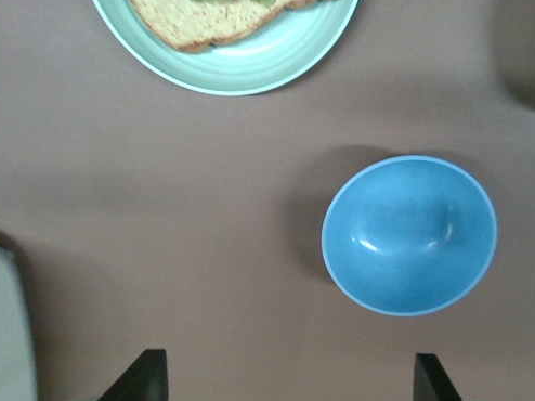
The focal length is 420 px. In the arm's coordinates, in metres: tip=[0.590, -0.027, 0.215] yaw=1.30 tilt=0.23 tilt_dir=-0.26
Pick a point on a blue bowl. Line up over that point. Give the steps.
Blue bowl: pixel (408, 233)
Where the gripper would land: (304, 208)
Offset right in the picture ≈ 0.091 m
Offset up in the picture ≈ -0.021 m
Picture right, in the arm's axes = (cos(yaw), sin(yaw)) = (cos(1.30), sin(1.30)) = (0.267, 0.964)
Picture up, in the arm's axes = (-sin(yaw), cos(yaw)) = (-0.964, 0.267)
Move = offset right * picture right + offset up * picture up = 0.091 * (0.267, 0.964) + (-0.021) * (-0.964, 0.267) = (0.045, 0.082) m
Target = tip + move = (0.590, -0.027) + (0.045, 0.082) = (0.635, 0.055) m
Length of the move = sqrt(0.045^2 + 0.082^2) = 0.094 m
Lined up before the move (within 0.02 m)? 0.094 >= 0.02, so no
